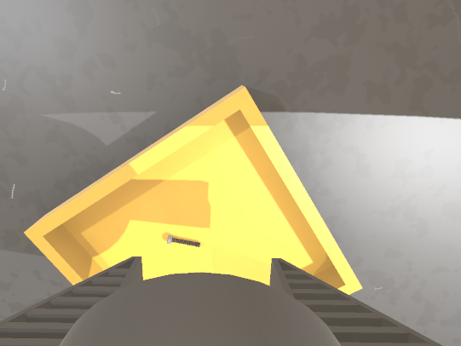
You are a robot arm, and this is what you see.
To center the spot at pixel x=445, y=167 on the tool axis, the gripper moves 12.0 centimeters to the right and 3.4 centimeters up.
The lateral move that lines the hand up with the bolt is 1.4 centimeters to the left.
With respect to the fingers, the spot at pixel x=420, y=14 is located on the right.
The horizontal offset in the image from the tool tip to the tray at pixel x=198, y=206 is 0.5 centimeters to the left.
